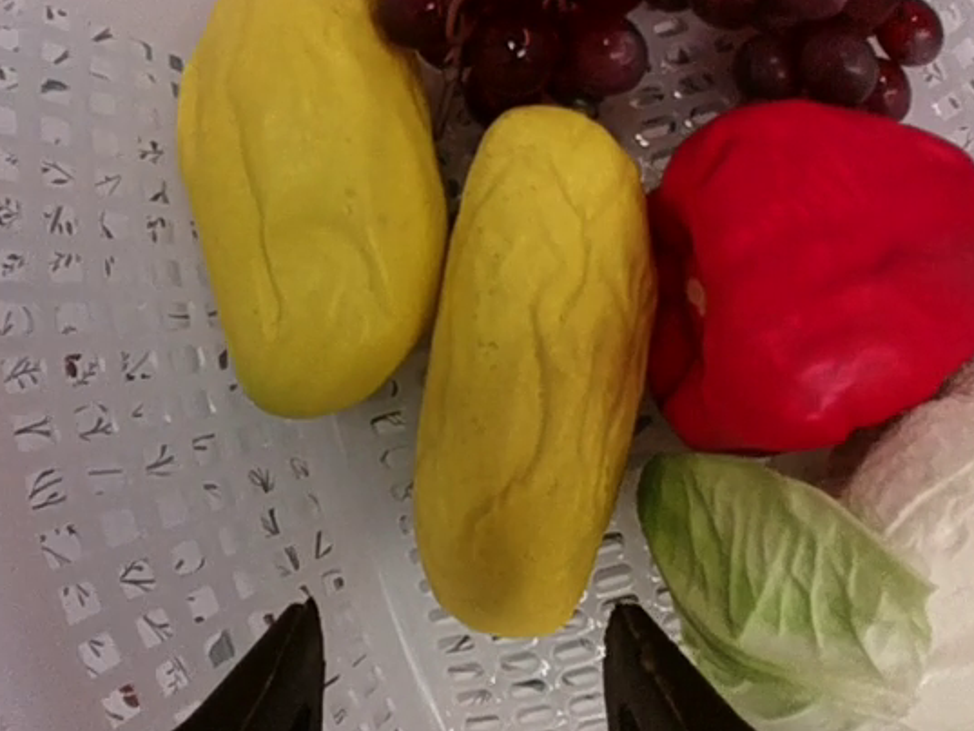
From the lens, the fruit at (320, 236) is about 11.9 cm away.
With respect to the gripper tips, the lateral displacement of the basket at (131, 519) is 6.5 cm to the left.
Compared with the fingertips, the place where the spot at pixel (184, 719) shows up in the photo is lower.
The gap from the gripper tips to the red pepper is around 8.7 cm.
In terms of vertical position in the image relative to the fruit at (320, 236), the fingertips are further down.
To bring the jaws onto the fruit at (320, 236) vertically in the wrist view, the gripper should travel 5.1 cm up.
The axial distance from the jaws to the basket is 1.5 cm.
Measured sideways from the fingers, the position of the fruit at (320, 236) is 2.9 cm to the left.
